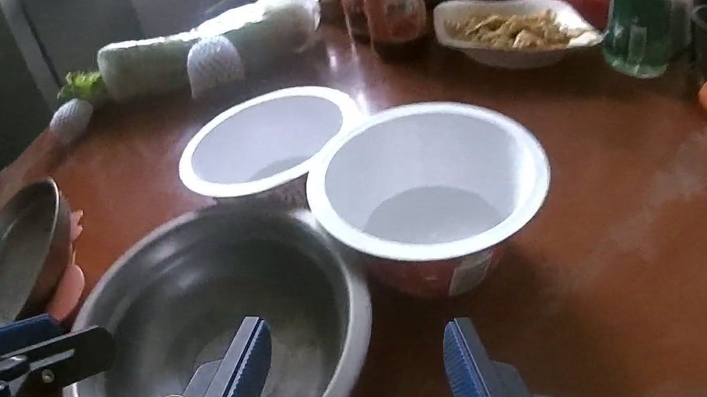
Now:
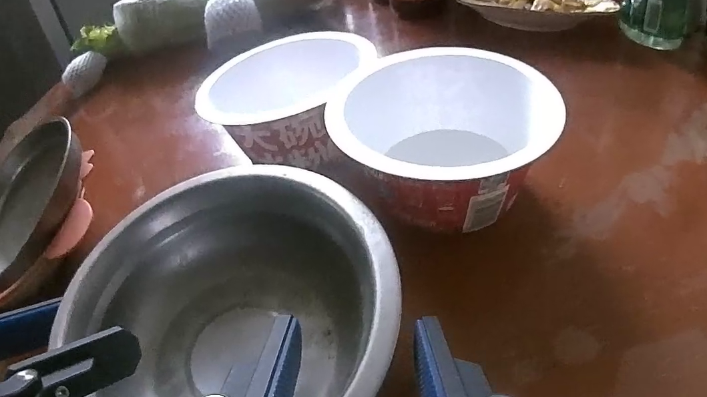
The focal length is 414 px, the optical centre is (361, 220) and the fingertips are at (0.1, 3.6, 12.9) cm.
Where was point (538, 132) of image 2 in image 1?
[521, 192]
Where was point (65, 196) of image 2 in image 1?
[57, 259]
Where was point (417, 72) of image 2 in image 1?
[399, 131]
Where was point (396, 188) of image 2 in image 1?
[379, 264]
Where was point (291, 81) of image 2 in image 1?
[274, 139]
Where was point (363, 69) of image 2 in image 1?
[345, 133]
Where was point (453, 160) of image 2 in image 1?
[436, 234]
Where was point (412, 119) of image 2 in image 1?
[395, 178]
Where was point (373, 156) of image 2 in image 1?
[355, 234]
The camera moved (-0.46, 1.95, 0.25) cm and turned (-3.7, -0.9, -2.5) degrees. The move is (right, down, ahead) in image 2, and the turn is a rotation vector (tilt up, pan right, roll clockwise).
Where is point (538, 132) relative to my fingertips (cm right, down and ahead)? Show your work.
In image 1: (521, 192)
Lens distortion: too large to triangulate
Depth ~ 17.4 cm
Right of the camera ~ 8.1 cm
Down from the camera ~ -4.0 cm
Offset = (right, down, depth) - fingertips = (8.1, -4.0, 17.4) - (0.1, 3.6, 12.9) = (8.0, -7.6, 4.5) cm
Is that point where the fingertips would close? no
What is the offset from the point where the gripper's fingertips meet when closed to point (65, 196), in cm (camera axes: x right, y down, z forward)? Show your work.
In image 1: (57, 259)
Lens distortion: too large to triangulate
Depth ~ 20.7 cm
Right of the camera ~ -18.3 cm
Down from the camera ~ -1.5 cm
Offset = (right, down, depth) - fingertips = (-18.3, -1.5, 20.7) - (0.1, 3.6, 12.9) = (-18.4, -5.1, 7.8) cm
Is that point where the fingertips would close? no
